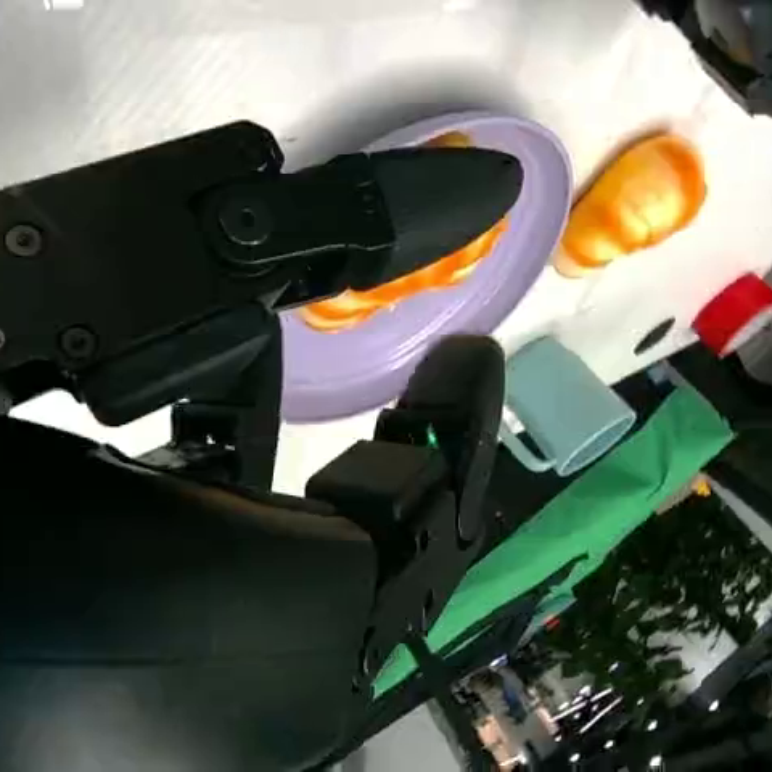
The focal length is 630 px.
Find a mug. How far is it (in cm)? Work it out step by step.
Location: (570, 410)
Edge pixels: (512, 452), (591, 372)
Span in pixels = sqrt((591 - 512)^2 + (452 - 372)^2) = 112 px
Physical span ≈ 9.0 cm
Distance = focal length * physical span / span in pixels = 630 * 9.0 / 112 = 50.6 cm
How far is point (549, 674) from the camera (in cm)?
446.1
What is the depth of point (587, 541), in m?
1.007
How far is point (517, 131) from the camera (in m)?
0.265
